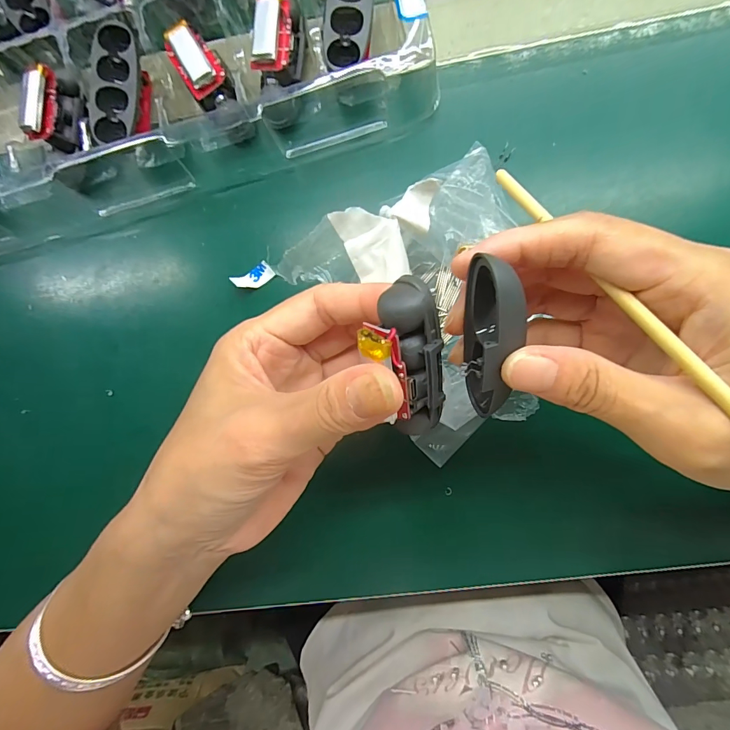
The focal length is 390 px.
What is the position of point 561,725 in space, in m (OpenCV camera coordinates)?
(0.105, 0.192, 0.198)

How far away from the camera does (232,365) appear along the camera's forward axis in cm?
15.6

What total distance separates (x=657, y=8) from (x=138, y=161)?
0.991 feet

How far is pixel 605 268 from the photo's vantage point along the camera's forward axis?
0.122 meters

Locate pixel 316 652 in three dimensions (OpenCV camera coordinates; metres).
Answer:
(-0.045, 0.272, 0.365)

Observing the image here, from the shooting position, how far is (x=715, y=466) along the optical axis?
10.6 centimetres

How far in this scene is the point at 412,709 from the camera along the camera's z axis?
0.745ft

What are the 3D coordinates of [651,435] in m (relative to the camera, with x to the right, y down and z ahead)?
(0.087, 0.022, 0.113)

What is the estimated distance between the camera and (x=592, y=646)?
29.7 centimetres

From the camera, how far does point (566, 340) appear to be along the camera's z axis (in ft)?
0.544

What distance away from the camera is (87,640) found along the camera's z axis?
0.592 ft

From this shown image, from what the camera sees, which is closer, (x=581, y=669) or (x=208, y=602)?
(x=208, y=602)

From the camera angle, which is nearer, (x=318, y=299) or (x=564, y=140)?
(x=318, y=299)

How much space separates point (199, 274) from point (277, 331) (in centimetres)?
12.1

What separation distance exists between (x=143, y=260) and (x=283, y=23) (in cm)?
15.0

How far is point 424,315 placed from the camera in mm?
128

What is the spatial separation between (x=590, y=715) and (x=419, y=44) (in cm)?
34.9

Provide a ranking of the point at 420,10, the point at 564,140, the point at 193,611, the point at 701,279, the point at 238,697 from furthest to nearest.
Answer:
the point at 238,697 → the point at 193,611 → the point at 564,140 → the point at 420,10 → the point at 701,279

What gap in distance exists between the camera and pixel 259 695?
1.878 feet

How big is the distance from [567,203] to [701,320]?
0.128m

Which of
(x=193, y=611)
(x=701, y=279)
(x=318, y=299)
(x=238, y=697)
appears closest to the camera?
(x=701, y=279)

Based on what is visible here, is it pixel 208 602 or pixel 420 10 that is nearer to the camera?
pixel 420 10

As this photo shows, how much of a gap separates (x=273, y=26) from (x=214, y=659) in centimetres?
109.6
